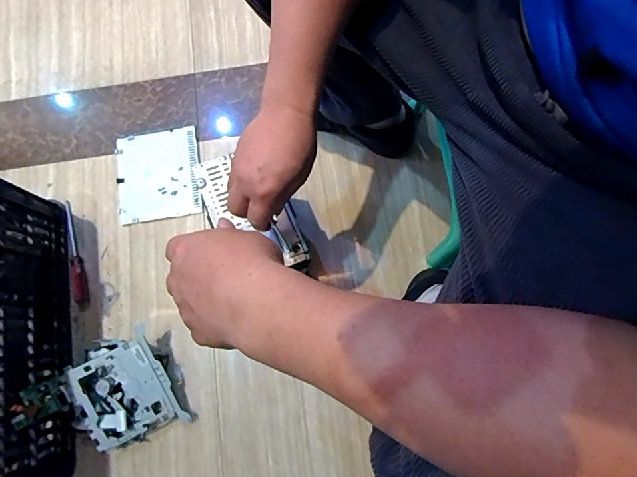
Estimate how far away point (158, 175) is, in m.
0.730
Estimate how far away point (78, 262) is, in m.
0.694
